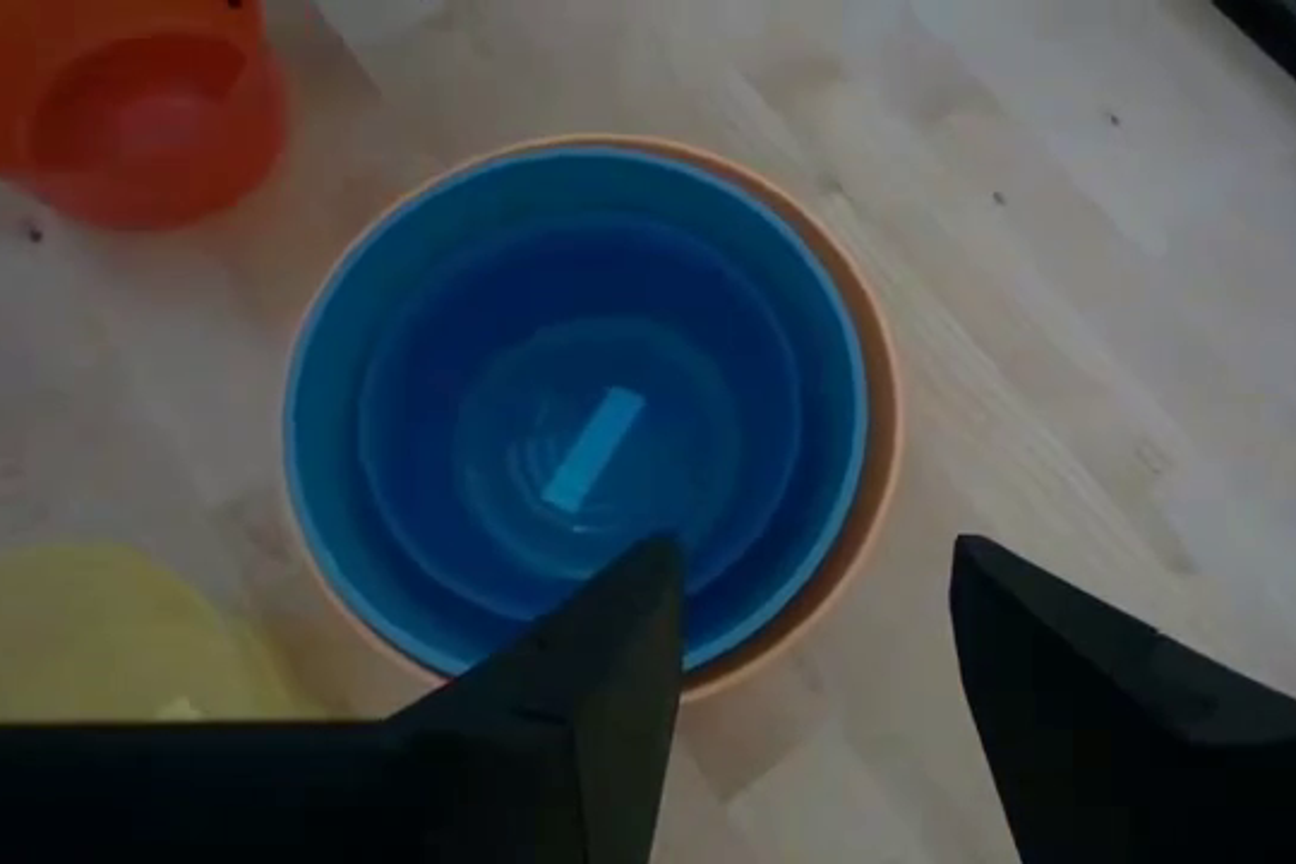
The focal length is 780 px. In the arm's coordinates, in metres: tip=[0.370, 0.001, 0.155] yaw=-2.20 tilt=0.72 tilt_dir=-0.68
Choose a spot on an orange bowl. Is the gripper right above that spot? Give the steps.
Orange bowl: at (879, 469)
Spot straight below the gripper: (761, 633)
Gap right in the image ≈ 0.034 m
Gap up in the image ≈ 0.046 m
Image right, in the arm's axes = (cos(yaw), sin(yaw)) = (cos(-2.20), sin(-2.20)) = (-0.589, -0.808)
Image up, in the arm's axes = (-sin(yaw), cos(yaw)) = (0.808, -0.589)
Move = gap right · image right + gap up · image up = 0.034 · (-0.589, -0.808) + 0.046 · (0.808, -0.589) = (0.017, -0.055) m
New position = tip + move = (0.370, 0.001) + (0.017, -0.055) = (0.387, -0.054) m
Distance to move = √(0.017² + (-0.055)²) = 0.058 m
Lined up (within 0.02 m)? 0.058 ≥ 0.02, so no
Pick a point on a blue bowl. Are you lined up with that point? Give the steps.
Blue bowl: at (579, 433)
Spot straight below the gripper: (761, 633)
Gap right in the image ≈ -0.057 m
Gap up in the image ≈ 0.073 m
Image right, in the arm's axes = (cos(yaw), sin(yaw)) = (cos(-2.20), sin(-2.20)) = (-0.589, -0.808)
Image up, in the arm's axes = (-sin(yaw), cos(yaw)) = (0.808, -0.589)
Move = gap right · image right + gap up · image up = -0.057 · (-0.589, -0.808) + 0.073 · (0.808, -0.589) = (0.093, 0.003) m
New position = tip + move = (0.370, 0.001) + (0.093, 0.003) = (0.463, 0.004) m
Distance to move = √(0.093² + 0.003²) = 0.093 m
Lined up (within 0.02 m)? 0.093 ≥ 0.02, so no
